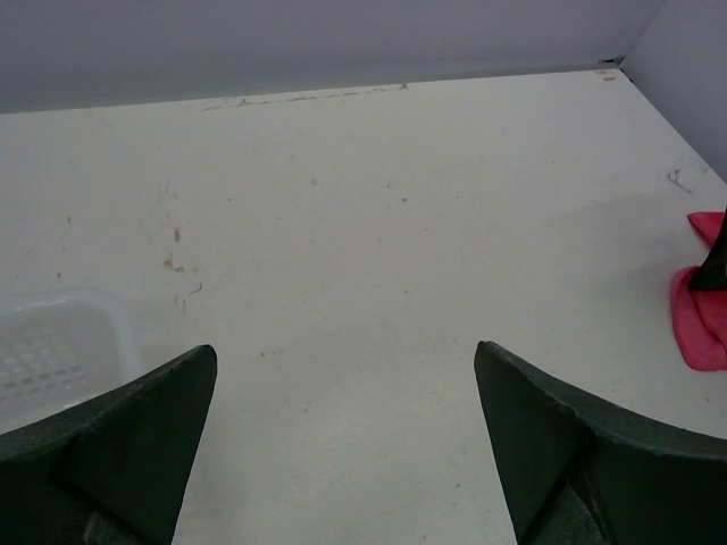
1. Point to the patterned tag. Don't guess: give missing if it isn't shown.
missing
2. Which sits further from the lens, the surface at (543, 375) or the surface at (700, 404)?
The surface at (700, 404).
3. Is it the surface at (566, 345) or the surface at (1, 284) that's farther from the camera?
The surface at (566, 345).
4. Say the depth of the pink towel at (699, 324). Don't guess: give missing if it isn't shown.
51.3 cm.
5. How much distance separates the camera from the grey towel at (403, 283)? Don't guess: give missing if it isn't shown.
missing
